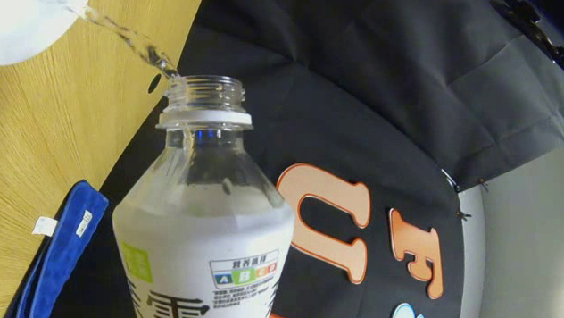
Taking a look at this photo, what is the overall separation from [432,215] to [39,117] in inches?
47.22

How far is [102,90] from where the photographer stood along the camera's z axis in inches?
12.43

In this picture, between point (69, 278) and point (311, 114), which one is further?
point (311, 114)

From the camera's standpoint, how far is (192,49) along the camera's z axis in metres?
0.718

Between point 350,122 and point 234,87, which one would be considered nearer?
point 234,87

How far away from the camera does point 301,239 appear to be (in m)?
0.614

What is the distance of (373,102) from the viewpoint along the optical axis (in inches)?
37.73

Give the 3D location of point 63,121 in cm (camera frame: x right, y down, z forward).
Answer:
(-23.0, -6.1, 24.9)

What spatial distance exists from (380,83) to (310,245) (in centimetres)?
64.5

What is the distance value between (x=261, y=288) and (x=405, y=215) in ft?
3.099

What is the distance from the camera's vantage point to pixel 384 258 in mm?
749

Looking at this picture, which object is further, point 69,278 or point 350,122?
point 350,122

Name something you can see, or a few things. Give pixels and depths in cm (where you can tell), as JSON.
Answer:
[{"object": "folded blue towel", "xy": [53, 263], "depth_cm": 28.3}, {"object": "water bottle", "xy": [204, 265]}]

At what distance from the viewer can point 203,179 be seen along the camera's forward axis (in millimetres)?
77

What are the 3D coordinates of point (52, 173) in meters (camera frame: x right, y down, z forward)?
(-0.269, 0.006, 0.264)

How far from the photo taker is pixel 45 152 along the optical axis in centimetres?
23.1

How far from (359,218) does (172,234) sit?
75.4cm

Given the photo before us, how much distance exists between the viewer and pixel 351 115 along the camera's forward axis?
905 millimetres
